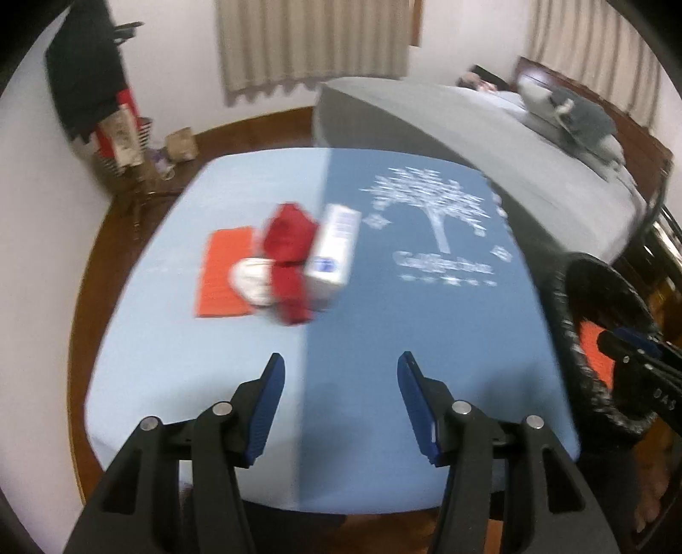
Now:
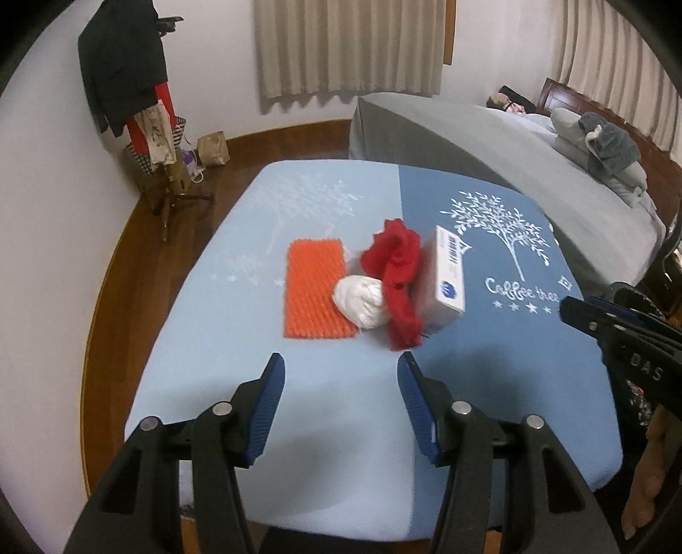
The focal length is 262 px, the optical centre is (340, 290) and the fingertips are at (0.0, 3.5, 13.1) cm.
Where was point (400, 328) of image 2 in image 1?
[288, 303]
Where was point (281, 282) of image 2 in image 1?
[199, 269]
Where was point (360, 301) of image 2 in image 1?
[245, 281]
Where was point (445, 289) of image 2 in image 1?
[323, 264]
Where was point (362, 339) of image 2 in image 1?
[258, 315]
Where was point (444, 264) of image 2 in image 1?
[328, 241]
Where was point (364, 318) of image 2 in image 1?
[253, 295]
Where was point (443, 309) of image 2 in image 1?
[320, 283]
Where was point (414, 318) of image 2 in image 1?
[300, 293]
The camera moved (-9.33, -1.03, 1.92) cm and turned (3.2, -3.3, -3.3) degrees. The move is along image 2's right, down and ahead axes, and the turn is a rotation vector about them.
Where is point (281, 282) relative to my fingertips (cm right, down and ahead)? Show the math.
In image 1: (199, 269)
Lens distortion: too large to triangulate
Depth ≈ 29.3 cm
Right of the camera ≈ -6.8 cm
Down from the camera ≈ -0.9 cm
Offset = (right, down, depth) - fingertips = (-6.8, -0.9, 29.3) - (0.0, 3.5, 13.1) = (-6.8, -4.4, 16.2) cm
Between the fingers? no
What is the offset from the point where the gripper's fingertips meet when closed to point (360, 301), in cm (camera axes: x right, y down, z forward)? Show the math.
In image 1: (245, 281)
Lens distortion: small
Without the rotation = (245, 281) rotated by (-3.2, 3.3, 3.3) degrees = (262, 291)
Disparity in x = 262 - 360 = -98 px
Pixels from centre = 262 - 340 = -78 px
Depth = (focal length × move right - pixels from centre × move ahead) / disparity = (262 × (-9.33) - (-78) × 1.92) / (-98) = (-2444.46 - (-149.76)) / (-98) = -2294.7 / (-98) = 23.4 cm
Right of the camera = (x - centre x) × depth / focal length = (360 - 340) × 23.4 / 262 = 1.8 cm
Down from the camera = (y - centre y) × depth / focal length = (301 - 290) × 23.4 / 262 = 1.0 cm
Offset = (right, down, depth) - fingertips = (1.8, 1.0, 23.4) - (0.0, 3.5, 13.1) = (1.8, -2.5, 10.3) cm
Between the fingers? no
